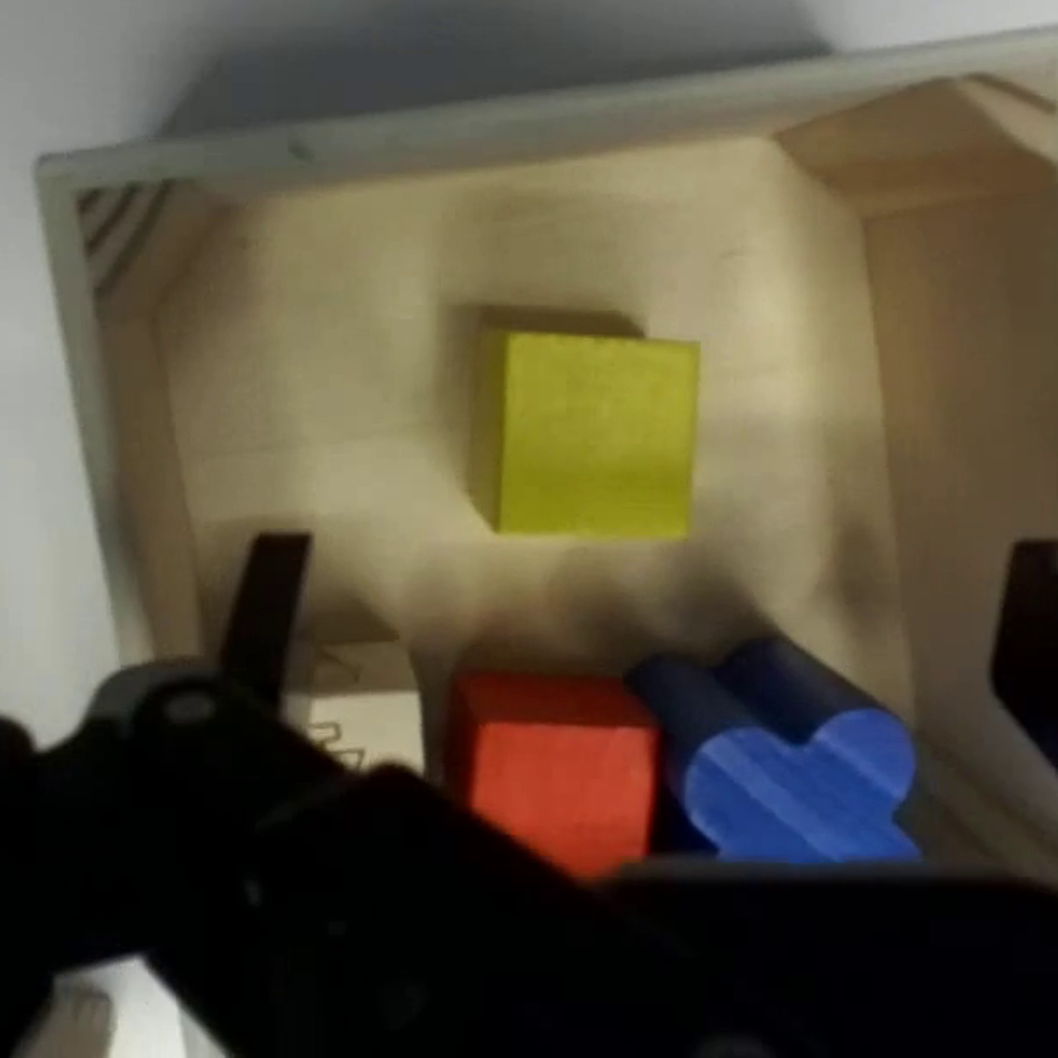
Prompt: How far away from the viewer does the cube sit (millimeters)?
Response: 192

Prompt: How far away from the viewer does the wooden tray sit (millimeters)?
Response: 217

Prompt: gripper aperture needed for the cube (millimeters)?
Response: 30

